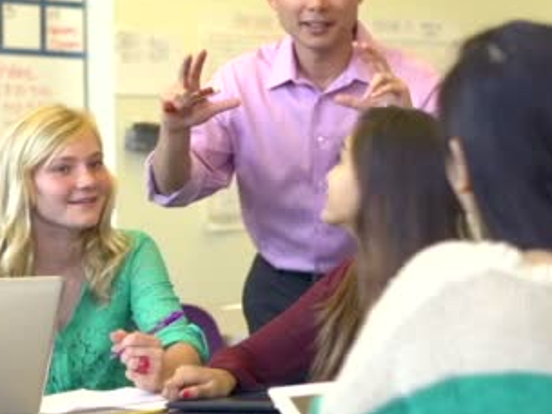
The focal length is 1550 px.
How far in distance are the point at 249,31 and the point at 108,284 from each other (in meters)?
2.23

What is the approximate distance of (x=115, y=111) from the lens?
488 centimetres

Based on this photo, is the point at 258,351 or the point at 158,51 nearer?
the point at 258,351

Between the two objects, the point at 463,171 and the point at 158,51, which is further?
the point at 158,51

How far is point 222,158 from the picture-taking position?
3608 millimetres

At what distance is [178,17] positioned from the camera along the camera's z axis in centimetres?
498

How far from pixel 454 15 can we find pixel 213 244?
4.29ft

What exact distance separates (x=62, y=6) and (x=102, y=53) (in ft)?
0.75

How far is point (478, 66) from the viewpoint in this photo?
56.5 inches

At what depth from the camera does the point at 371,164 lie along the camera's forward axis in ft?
6.39

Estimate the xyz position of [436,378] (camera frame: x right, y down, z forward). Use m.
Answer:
(0.14, 0.15, 1.33)

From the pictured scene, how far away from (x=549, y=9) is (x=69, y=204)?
3.24 meters

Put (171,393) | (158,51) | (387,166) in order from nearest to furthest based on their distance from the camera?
1. (387,166)
2. (171,393)
3. (158,51)

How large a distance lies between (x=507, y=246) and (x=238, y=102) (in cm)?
183

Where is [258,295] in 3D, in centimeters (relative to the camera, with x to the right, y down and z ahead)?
(-4, 20, 355)

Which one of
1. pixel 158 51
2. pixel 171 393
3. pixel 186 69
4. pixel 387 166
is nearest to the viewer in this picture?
pixel 387 166

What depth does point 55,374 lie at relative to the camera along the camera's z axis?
2952 millimetres

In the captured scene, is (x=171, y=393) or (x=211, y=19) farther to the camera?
(x=211, y=19)

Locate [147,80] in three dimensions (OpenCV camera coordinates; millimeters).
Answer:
(-408, -402, 4919)

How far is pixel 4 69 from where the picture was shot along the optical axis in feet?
16.3

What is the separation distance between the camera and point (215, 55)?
5.04m

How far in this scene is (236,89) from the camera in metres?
3.65

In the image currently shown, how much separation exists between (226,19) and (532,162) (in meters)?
3.75
